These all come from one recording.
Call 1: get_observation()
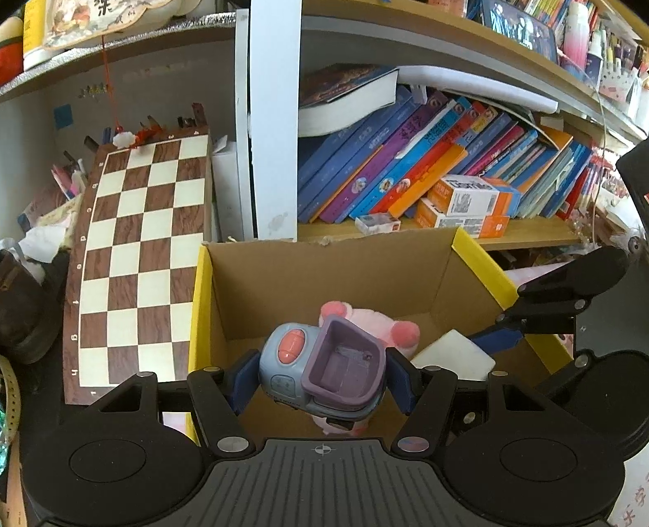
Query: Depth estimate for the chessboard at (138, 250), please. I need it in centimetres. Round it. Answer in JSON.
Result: {"value_cm": 24}
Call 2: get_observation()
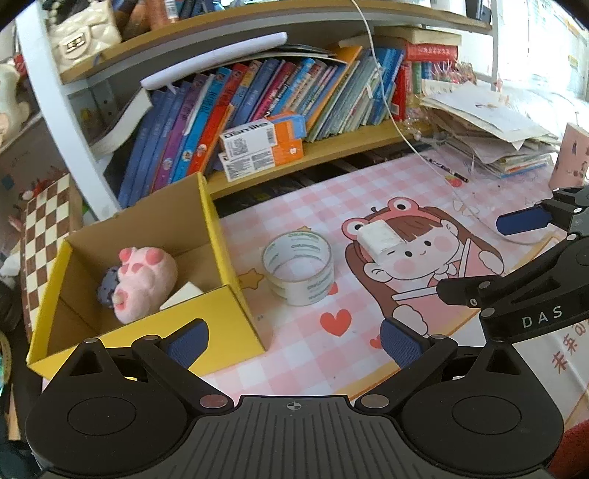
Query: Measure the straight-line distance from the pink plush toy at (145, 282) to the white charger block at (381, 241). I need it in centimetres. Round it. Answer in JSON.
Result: {"value_cm": 29}
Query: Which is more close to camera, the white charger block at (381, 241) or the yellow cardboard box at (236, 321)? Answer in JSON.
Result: {"value": "yellow cardboard box"}
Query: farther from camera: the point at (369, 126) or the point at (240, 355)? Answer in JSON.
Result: {"value": "point at (369, 126)"}
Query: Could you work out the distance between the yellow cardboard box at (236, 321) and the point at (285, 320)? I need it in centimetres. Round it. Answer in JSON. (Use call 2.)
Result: {"value_cm": 9}
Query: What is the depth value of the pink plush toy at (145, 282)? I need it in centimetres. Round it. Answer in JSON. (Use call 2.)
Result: {"value_cm": 29}
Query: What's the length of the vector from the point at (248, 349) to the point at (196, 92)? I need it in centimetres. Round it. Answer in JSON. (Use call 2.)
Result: {"value_cm": 40}
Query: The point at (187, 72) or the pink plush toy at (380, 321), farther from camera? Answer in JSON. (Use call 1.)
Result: {"value": "point at (187, 72)"}
